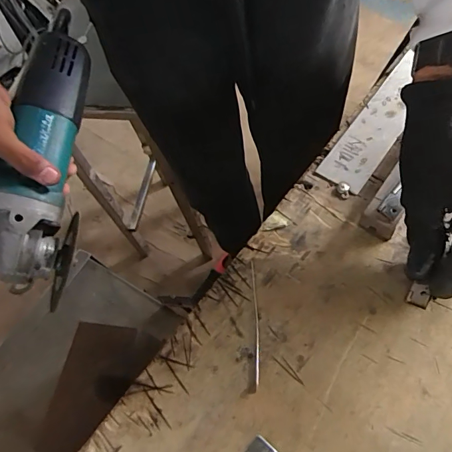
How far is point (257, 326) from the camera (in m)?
0.302
